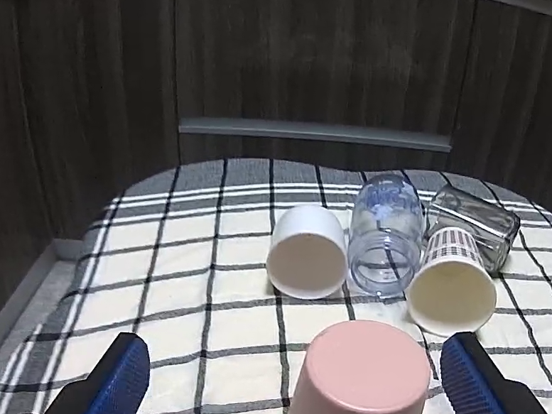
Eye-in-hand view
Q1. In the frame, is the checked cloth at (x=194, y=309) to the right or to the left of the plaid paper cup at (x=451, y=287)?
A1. left

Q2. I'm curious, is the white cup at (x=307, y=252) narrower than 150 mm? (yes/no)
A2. yes

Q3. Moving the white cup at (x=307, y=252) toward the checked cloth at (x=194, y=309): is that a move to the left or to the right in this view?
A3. left

